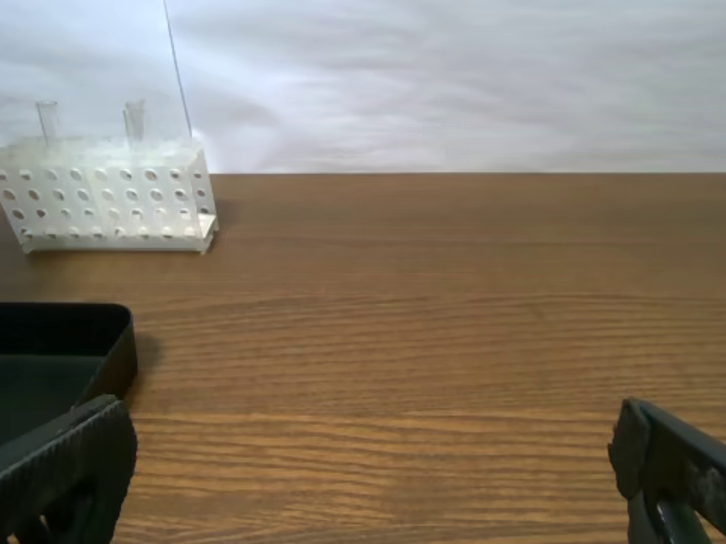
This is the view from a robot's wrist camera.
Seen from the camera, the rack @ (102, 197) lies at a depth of 435 millimetres.
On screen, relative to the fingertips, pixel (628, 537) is lower.
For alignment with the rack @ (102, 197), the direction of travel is left.
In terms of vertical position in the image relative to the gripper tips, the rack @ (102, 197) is further up.
